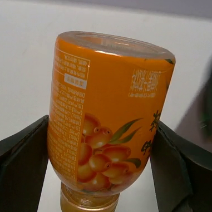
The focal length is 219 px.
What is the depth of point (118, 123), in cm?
9.6
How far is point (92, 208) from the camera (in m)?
0.126
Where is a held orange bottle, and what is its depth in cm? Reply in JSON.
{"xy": [104, 122], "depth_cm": 9.5}
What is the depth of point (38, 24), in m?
0.513
